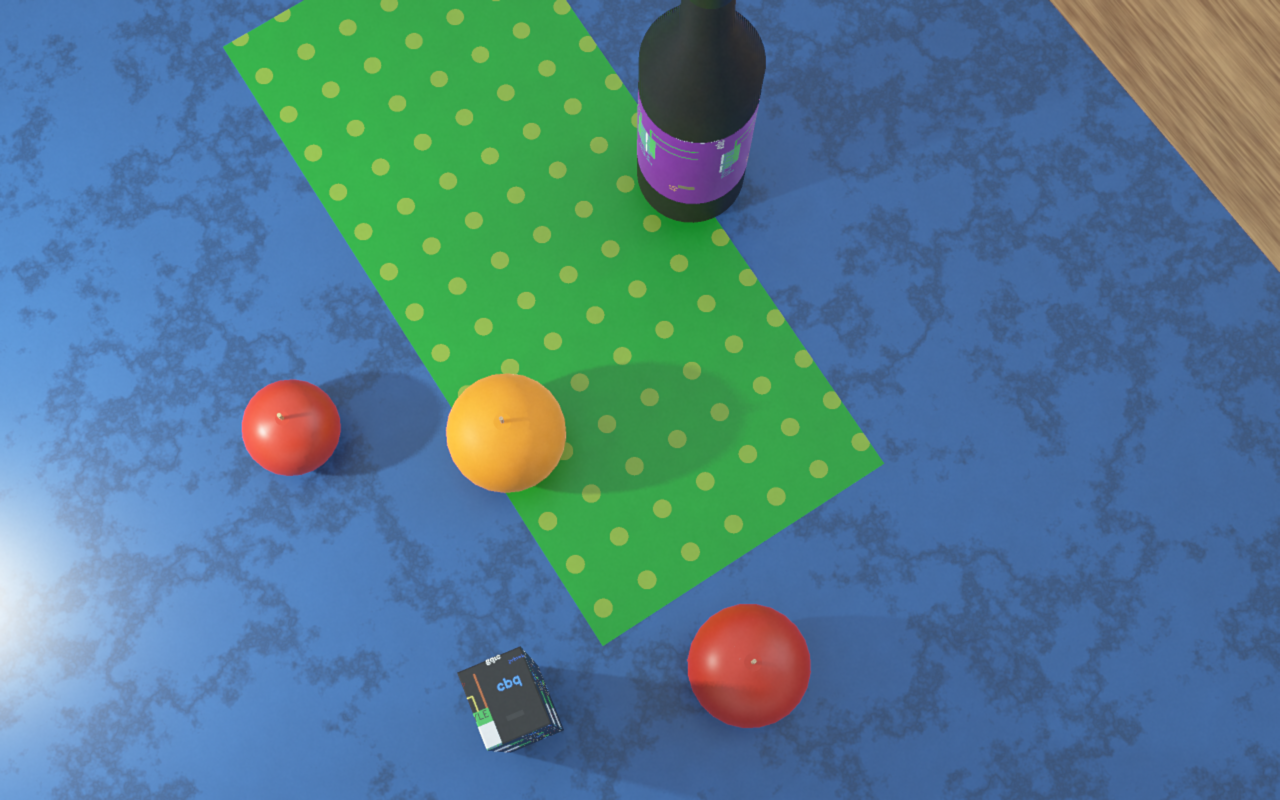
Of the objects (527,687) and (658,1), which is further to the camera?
(658,1)

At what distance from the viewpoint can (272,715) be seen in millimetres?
1064

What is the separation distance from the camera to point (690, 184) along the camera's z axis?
1.064 m

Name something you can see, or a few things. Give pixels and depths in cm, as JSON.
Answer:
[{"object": "box", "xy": [510, 701], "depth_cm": 88.5}]

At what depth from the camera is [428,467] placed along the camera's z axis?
1101 mm

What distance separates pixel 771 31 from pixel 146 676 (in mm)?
622

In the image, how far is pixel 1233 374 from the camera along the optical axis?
1119 mm

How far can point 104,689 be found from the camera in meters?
1.067

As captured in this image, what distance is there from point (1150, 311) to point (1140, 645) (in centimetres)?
23.1

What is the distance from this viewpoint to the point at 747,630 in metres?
1.011

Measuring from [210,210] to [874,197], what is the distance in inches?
18.36

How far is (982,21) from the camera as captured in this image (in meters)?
1.175

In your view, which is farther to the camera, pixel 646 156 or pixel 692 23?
pixel 646 156

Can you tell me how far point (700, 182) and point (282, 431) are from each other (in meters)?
0.315

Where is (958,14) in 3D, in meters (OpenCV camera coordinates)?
(0.230, -0.279, 1.176)

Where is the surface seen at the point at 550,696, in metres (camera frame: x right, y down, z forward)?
(-0.059, 0.194, 1.063)

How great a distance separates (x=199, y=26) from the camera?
46.04 inches
